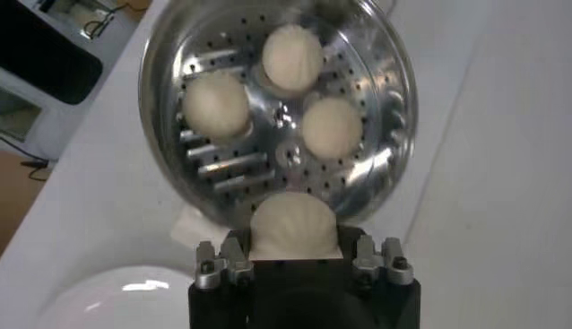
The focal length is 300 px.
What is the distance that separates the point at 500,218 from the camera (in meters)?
0.609

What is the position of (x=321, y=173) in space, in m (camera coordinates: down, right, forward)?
(0.012, 0.046, 0.385)

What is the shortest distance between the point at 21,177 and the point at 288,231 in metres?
1.243

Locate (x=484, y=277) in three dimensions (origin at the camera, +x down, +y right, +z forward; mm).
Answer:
(230, 404, 587)

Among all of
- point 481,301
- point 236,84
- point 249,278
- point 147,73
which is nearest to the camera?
point 249,278

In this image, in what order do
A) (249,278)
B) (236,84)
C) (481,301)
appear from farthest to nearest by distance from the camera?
(481,301)
(236,84)
(249,278)

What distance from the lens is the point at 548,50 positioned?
68.3cm

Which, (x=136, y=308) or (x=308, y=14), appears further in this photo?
(x=136, y=308)

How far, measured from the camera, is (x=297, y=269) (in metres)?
0.154

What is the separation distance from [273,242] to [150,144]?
5.87 inches

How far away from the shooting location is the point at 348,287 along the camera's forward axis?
14.1 cm

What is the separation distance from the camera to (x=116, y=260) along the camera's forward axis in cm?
45.5

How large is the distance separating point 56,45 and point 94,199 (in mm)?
629

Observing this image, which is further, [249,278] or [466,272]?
[466,272]

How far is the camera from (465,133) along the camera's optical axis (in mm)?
613

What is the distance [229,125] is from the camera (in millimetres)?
328

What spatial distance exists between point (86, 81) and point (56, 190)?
601 millimetres

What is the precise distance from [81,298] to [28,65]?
704 mm

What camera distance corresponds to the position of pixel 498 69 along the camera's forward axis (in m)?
0.648

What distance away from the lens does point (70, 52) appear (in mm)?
858

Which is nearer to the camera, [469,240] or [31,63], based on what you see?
[469,240]

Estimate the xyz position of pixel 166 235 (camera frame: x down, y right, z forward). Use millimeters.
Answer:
(114, -193, 474)

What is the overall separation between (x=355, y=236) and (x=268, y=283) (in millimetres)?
92
